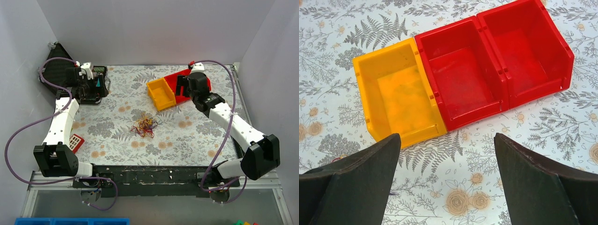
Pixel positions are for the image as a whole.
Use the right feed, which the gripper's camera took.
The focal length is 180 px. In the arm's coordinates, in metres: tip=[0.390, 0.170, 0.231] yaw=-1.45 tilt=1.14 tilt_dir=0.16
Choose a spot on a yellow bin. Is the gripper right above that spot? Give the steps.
Yellow bin: at (397, 92)
Where the gripper would land: (458, 153)
Gap right in the image ≈ -0.127 m
Gap up in the image ≈ 0.128 m
Image right, in the arm's axes = (cos(yaw), sin(yaw)) = (cos(-1.45), sin(-1.45)) = (0.121, -0.993)
Image up, in the arm's axes = (-sin(yaw), cos(yaw)) = (0.993, 0.121)
Move = gap right × image right + gap up × image up = -0.127 × (0.121, -0.993) + 0.128 × (0.993, 0.121) = (0.112, 0.142) m
New position = tip + move = (0.390, 0.170) + (0.112, 0.142) = (0.502, 0.312) m
Length of the move = √(0.112² + 0.142²) = 0.181 m
Lined up (within 0.02 m)? 0.181 ≥ 0.02, so no
